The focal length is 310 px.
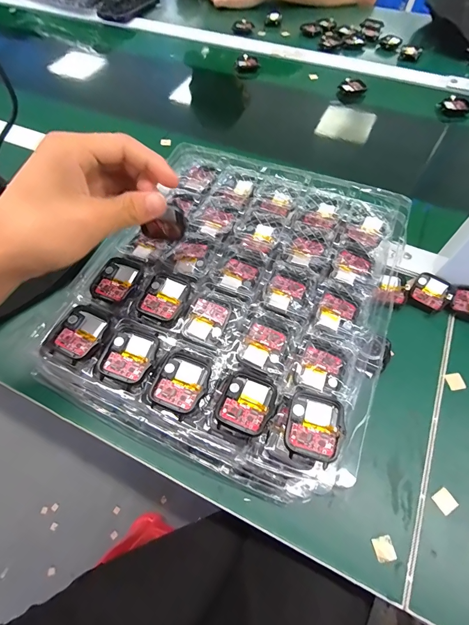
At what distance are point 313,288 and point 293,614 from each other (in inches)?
12.00

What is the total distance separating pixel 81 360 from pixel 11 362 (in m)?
0.13

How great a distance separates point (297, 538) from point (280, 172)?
1.171 ft

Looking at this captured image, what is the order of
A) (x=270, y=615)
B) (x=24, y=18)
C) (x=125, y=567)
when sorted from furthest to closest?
(x=24, y=18) → (x=125, y=567) → (x=270, y=615)

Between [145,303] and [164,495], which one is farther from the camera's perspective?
[164,495]

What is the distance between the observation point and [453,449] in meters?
0.28

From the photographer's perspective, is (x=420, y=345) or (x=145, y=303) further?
(x=420, y=345)

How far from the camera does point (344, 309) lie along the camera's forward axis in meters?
0.28

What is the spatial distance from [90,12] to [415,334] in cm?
98.7

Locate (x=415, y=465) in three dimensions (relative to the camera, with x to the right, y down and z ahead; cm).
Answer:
(15.6, 13.2, 27.1)

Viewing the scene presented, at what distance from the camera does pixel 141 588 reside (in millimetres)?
371

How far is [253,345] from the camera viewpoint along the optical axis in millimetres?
266

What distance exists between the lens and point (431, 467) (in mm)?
271

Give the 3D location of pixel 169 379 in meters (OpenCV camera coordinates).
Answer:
(-0.049, 0.051, 0.238)

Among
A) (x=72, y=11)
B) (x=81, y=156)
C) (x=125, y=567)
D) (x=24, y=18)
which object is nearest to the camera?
(x=81, y=156)

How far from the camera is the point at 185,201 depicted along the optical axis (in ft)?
1.08

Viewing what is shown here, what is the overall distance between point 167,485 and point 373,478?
775 mm

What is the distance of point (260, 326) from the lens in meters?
0.27

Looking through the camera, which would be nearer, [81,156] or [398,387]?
[81,156]

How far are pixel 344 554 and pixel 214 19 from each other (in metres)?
1.10

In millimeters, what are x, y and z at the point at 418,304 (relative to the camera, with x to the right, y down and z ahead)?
(200, -8, 341)

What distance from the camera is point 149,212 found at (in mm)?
235

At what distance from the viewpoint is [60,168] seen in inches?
7.86
